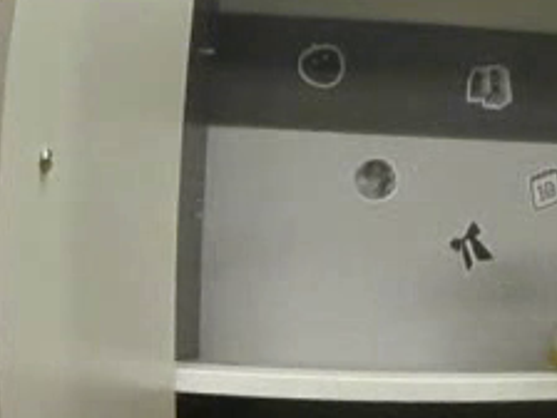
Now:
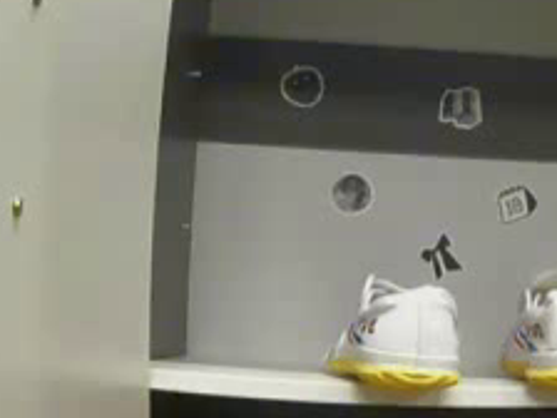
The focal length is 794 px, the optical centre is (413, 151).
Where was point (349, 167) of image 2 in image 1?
[371, 152]
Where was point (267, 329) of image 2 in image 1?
[288, 327]
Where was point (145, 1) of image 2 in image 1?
out of view
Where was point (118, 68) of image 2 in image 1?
[146, 21]
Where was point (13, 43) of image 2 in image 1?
out of view
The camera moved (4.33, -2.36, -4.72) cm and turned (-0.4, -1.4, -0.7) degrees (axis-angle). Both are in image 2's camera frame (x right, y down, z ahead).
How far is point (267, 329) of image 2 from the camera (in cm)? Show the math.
In image 1: (288, 327)
Lens distortion: too large to triangulate
Depth by eye ≈ 78.7 cm
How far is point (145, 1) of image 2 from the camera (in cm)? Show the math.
In image 1: out of view, so can't triangulate
Depth by eye ≈ 46.0 cm
